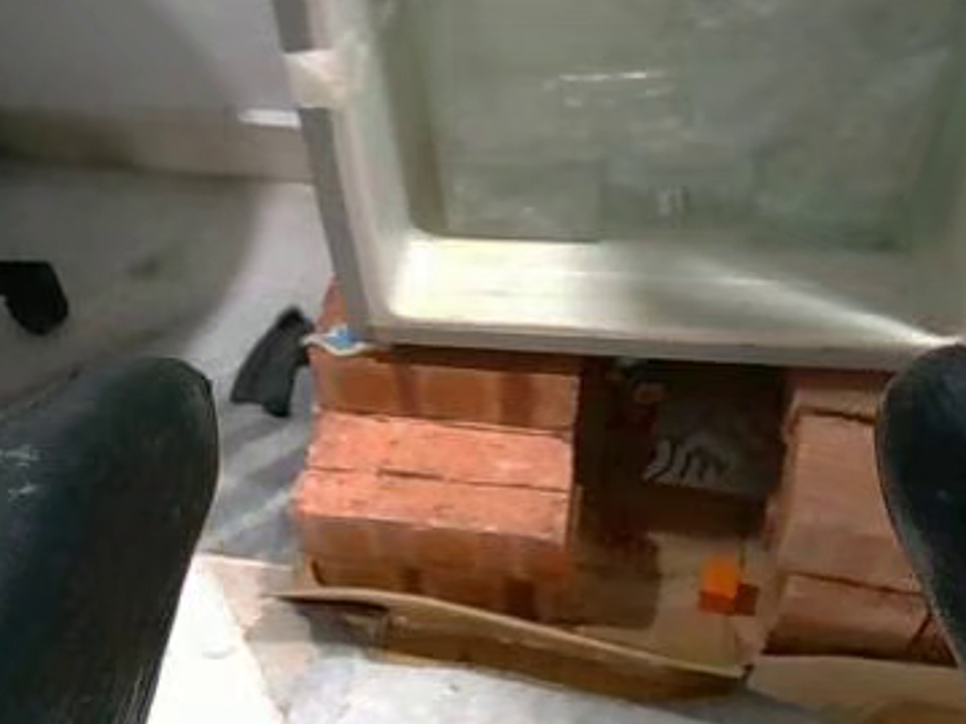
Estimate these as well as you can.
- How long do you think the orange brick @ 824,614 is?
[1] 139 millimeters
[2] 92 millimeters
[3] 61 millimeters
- 2
